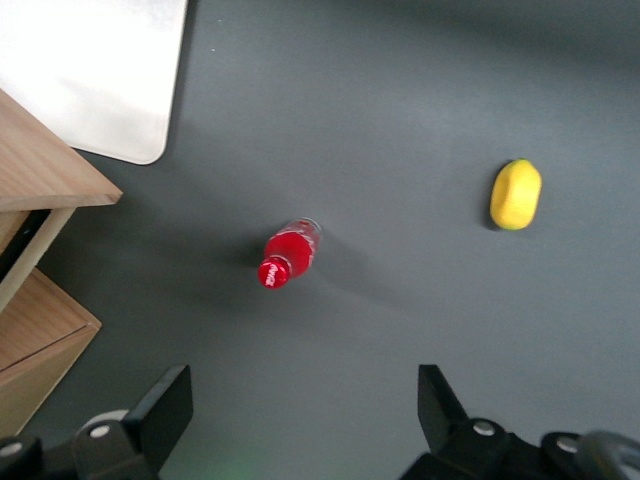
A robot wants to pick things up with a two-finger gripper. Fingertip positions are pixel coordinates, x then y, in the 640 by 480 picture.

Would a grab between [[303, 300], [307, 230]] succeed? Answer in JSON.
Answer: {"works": false, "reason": "slips"}

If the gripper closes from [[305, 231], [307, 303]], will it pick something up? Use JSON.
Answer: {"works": false, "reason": "slips"}

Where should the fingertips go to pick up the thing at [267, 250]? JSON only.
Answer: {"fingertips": [[279, 230], [281, 300]]}

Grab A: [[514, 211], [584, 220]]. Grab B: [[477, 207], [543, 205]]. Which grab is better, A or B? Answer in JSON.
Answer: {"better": "B", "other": "finger_hits_object"}

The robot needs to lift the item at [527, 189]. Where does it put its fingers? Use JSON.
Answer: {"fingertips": [[478, 190], [548, 198]]}

